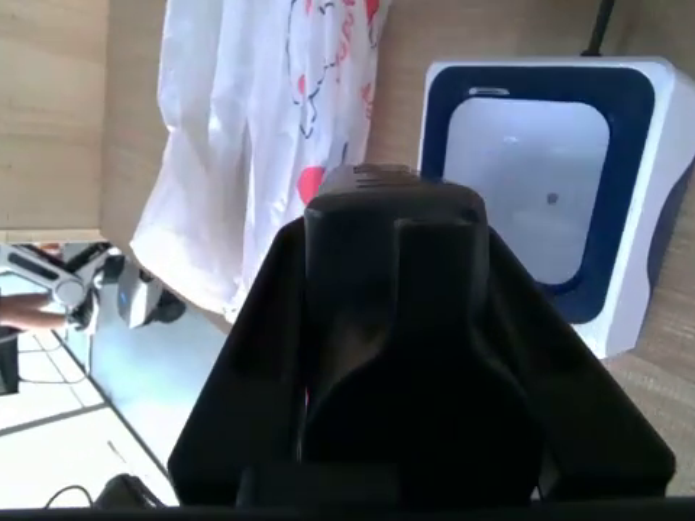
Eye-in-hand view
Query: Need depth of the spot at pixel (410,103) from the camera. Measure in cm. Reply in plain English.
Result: The range from the camera to the spot at pixel (410,103) is 29.1cm.
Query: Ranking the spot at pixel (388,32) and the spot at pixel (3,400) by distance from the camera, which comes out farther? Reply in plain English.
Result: For the spot at pixel (388,32) versus the spot at pixel (3,400), the deeper object is the spot at pixel (3,400).
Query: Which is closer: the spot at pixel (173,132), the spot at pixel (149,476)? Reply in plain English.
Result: Looking at the spot at pixel (173,132) and the spot at pixel (149,476), what sits nearer the lens is the spot at pixel (173,132).
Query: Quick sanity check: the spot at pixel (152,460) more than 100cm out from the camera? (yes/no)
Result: Yes
